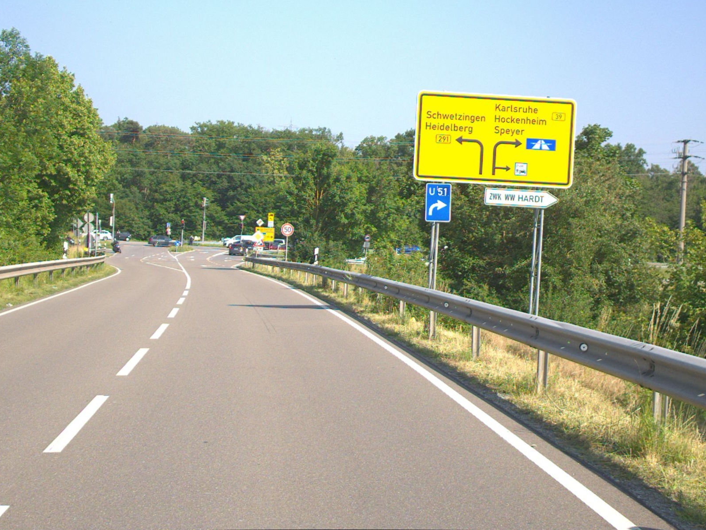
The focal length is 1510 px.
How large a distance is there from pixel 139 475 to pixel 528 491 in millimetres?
2460

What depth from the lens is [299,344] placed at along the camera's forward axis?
21093 millimetres

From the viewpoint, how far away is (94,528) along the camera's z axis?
7890 mm

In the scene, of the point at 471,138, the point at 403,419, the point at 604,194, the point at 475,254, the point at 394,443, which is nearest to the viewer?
the point at 394,443

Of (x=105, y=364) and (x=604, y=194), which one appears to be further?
(x=604, y=194)

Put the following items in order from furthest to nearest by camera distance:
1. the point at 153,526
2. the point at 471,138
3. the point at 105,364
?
the point at 471,138 → the point at 105,364 → the point at 153,526

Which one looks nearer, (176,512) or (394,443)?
(176,512)

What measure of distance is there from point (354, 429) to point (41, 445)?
247cm

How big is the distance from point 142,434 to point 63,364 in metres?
6.59

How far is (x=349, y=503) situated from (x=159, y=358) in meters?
10.3

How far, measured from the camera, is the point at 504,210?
3858 centimetres

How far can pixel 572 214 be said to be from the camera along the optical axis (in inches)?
1402

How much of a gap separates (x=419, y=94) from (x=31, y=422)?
61.7 ft

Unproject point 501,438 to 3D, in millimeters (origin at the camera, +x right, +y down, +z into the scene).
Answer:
(1121, 1292, 11394)

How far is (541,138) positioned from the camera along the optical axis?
3024cm

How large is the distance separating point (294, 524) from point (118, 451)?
9.89 feet

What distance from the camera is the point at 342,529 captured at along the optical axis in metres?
7.82

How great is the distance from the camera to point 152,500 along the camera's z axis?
8664 mm

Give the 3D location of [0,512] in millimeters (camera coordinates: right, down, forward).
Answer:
(-1926, 1342, 8231)

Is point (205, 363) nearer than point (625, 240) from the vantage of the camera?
Yes

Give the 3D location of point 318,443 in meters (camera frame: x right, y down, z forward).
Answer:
(-0.25, 1.30, 11.07)

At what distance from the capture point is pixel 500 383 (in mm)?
15342

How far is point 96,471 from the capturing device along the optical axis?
9.77 meters
